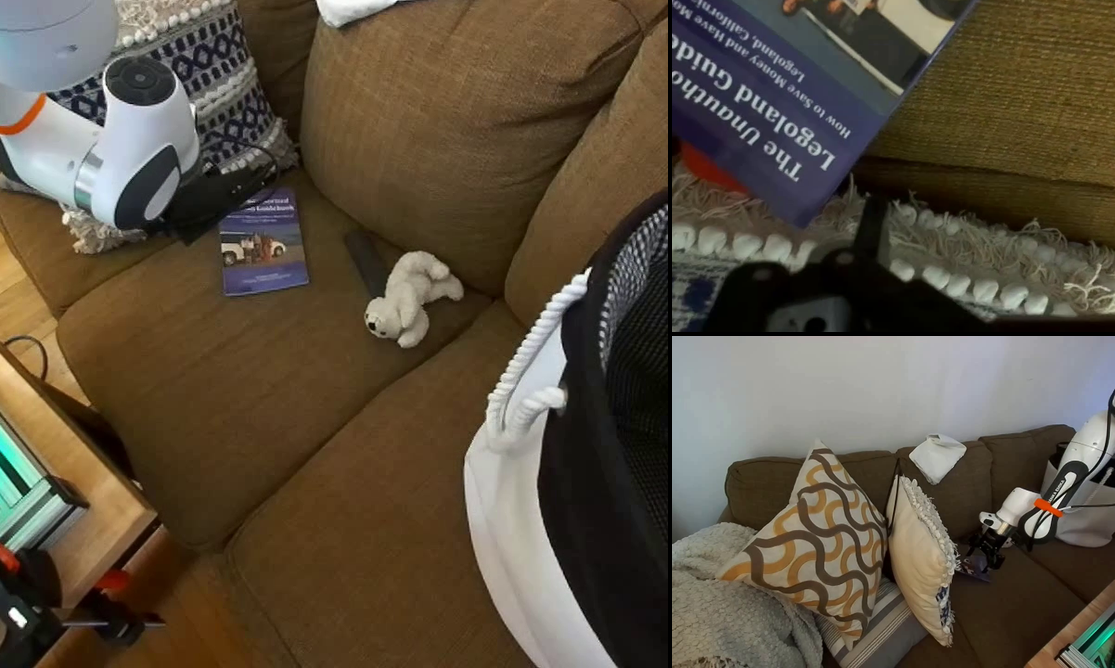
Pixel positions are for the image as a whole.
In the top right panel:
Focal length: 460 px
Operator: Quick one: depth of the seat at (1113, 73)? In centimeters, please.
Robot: Roughly 26.9 centimetres.
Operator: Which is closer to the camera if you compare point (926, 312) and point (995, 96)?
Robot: Point (926, 312).
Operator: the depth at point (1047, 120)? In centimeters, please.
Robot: Roughly 30.2 centimetres.
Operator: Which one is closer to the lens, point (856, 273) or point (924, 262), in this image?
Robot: Point (856, 273).
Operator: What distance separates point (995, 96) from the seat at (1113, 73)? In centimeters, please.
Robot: Roughly 7.1 centimetres.
